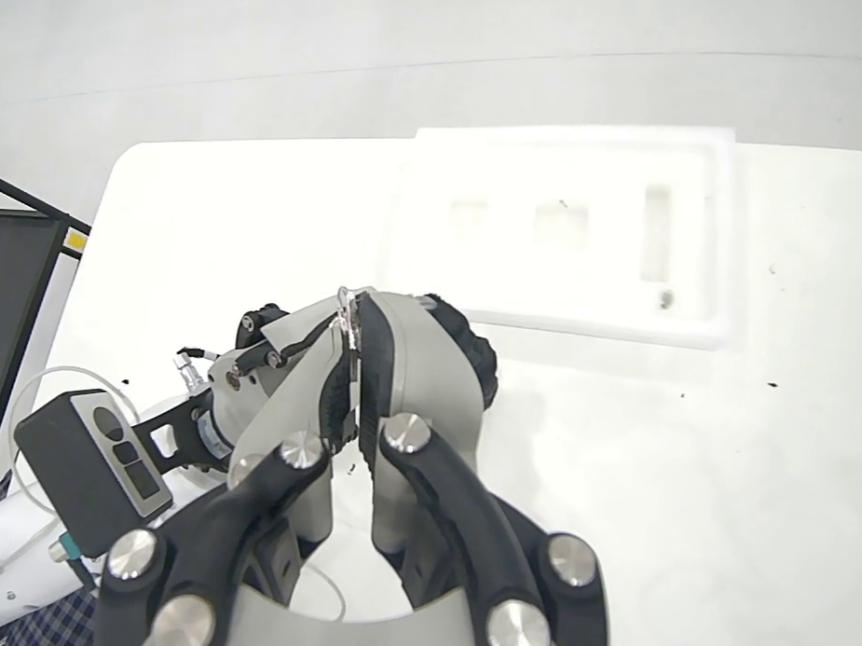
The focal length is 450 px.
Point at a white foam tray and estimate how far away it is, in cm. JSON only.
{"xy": [699, 240], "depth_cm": 39.0}
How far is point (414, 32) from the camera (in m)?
1.389
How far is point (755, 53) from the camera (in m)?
1.024
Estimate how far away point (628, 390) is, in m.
0.407
